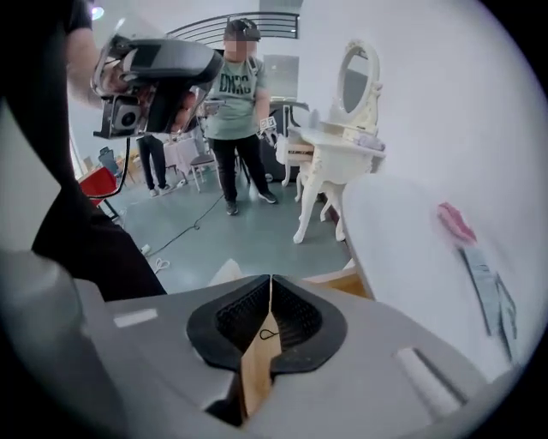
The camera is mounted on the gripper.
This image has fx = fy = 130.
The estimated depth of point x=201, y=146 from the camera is 216 cm.
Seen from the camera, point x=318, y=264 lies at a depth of 91 cm.
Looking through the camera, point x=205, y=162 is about 155 cm away.
